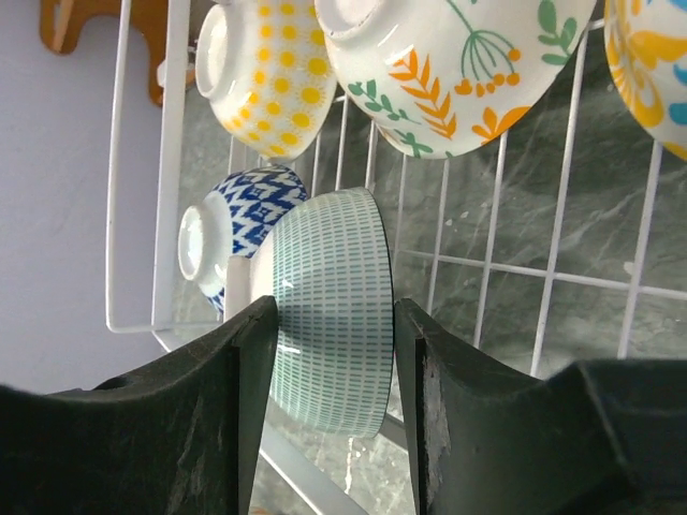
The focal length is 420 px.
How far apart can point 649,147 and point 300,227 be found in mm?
140

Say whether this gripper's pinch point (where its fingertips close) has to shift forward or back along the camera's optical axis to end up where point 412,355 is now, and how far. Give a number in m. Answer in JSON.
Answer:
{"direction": "back", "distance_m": 0.047}

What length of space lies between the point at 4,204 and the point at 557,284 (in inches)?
27.65

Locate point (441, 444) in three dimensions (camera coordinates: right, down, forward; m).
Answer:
(0.016, 0.033, 0.073)

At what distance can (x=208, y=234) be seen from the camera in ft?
0.839

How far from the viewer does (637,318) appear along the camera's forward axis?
0.165 m

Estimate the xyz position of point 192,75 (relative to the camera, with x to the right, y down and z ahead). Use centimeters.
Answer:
(-20.3, -22.8, 53.4)

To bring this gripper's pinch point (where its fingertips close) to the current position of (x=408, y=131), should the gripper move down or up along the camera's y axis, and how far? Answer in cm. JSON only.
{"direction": "up", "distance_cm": 6.9}

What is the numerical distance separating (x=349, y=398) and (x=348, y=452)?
0.188 meters

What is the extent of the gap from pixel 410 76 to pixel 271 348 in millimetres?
105

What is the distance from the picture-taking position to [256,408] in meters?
0.116

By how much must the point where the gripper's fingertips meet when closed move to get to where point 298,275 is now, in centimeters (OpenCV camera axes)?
(-1.6, -0.9, 0.0)

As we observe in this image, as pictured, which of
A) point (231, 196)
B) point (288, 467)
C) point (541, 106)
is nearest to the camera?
point (288, 467)

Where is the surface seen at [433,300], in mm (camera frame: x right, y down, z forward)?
(48, 27, 247)

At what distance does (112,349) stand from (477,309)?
2.167ft

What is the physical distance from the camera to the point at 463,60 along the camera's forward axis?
14.1cm

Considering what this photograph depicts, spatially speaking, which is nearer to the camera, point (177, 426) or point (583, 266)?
point (177, 426)

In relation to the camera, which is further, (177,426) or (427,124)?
(427,124)

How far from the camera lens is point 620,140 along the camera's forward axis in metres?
0.171

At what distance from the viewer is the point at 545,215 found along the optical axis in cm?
19.5

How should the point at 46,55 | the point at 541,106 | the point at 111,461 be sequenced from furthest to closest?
the point at 46,55 > the point at 541,106 > the point at 111,461

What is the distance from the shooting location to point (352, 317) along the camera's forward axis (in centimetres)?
14.2

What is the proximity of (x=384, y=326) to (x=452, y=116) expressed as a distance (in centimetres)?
8.4

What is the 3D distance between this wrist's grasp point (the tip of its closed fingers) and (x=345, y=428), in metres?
0.046

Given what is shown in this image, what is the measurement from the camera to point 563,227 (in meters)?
0.188

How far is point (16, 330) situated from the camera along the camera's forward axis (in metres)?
0.604
